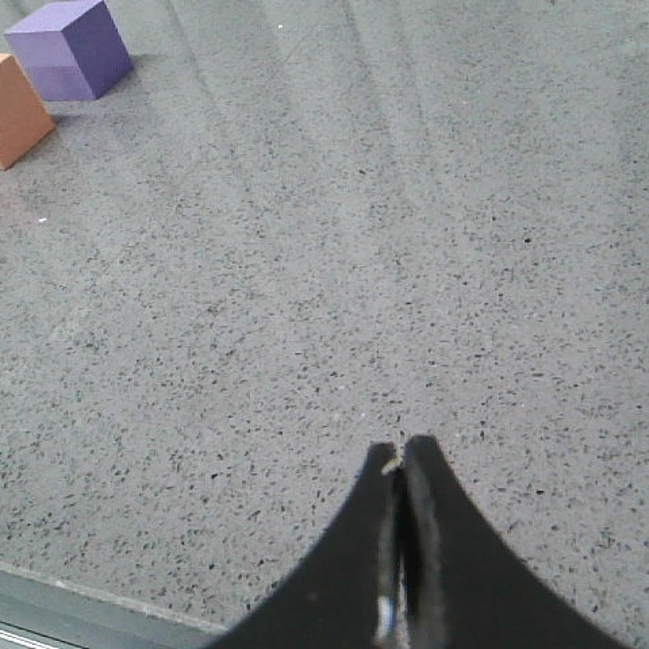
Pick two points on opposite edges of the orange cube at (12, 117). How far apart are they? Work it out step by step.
Actual size ~ 7.7 cm
Edges: (12, 57), (12, 164)
Size in pixels = 164 - 57 = 107 px
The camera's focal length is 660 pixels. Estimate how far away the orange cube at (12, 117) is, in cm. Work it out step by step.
Distance from the camera = focal length * actual size / size in pixels = 660 * 7.7 / 107 = 47.5 cm
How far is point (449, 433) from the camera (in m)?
0.271
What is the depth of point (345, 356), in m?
0.310
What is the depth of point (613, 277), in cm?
31.8
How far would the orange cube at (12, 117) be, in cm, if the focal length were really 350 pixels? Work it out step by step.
Distance from the camera = focal length * actual size / size in pixels = 350 * 7.7 / 107 = 25.2 cm
